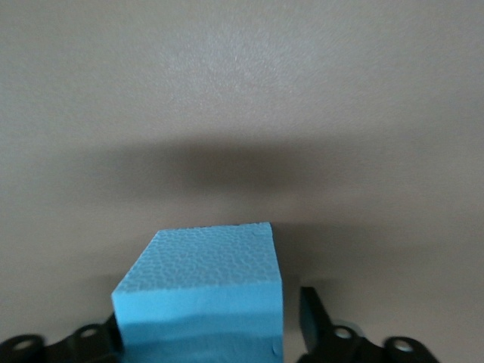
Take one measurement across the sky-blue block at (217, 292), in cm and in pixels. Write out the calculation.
Actual size: about 5.8 cm
Edges: (113, 292), (281, 292)
Size in pixels = 281 - 113 = 168 px
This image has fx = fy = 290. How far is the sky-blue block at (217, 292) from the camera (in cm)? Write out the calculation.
Depth = focal length * actual size / size in pixels = 290 * 5.8 / 168 = 10.0 cm
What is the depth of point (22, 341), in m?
0.10
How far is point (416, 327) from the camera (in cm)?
17.4
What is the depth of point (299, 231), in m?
0.16
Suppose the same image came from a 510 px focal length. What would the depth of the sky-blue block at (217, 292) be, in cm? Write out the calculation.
Depth = focal length * actual size / size in pixels = 510 * 5.8 / 168 = 17.6 cm
